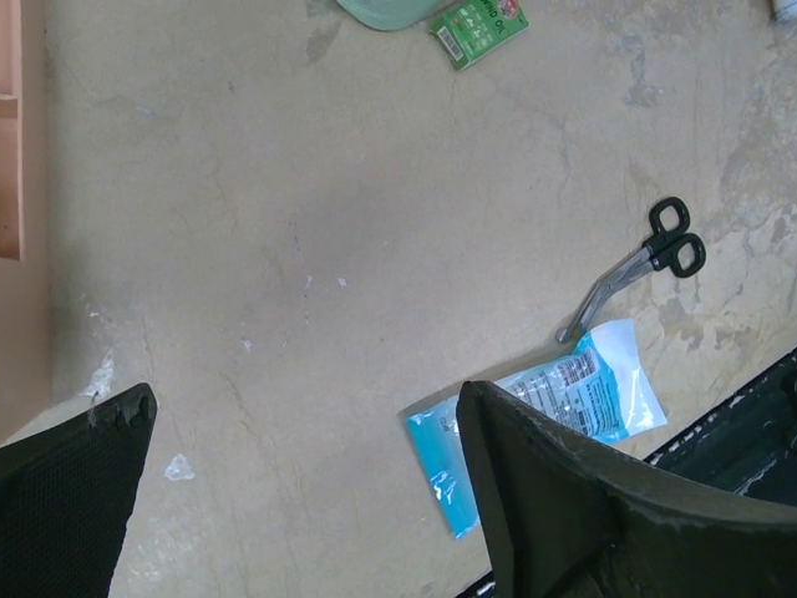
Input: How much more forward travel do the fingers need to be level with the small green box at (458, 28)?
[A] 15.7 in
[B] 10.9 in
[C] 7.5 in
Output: [B]
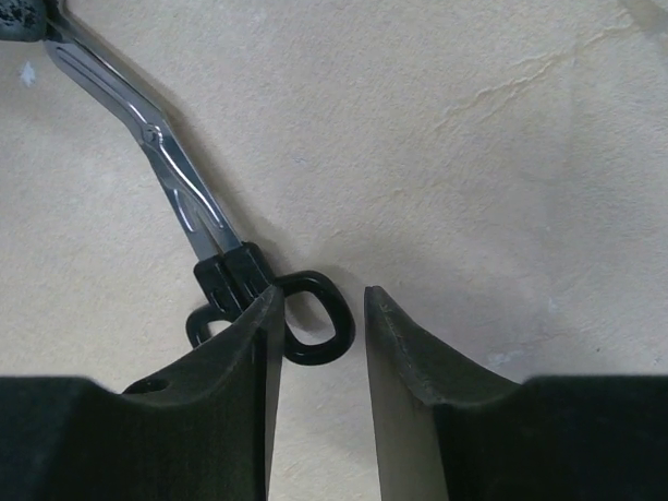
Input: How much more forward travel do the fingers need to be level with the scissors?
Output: 0.4 in
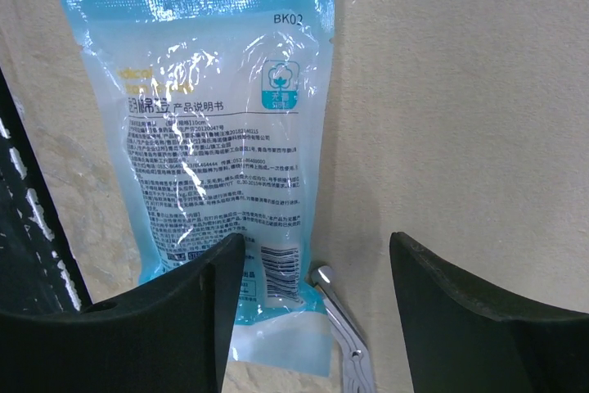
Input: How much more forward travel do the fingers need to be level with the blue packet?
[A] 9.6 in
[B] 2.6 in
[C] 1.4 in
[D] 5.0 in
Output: [C]
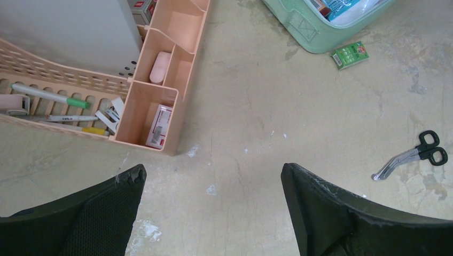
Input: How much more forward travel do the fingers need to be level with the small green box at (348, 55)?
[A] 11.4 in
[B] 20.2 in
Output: [A]
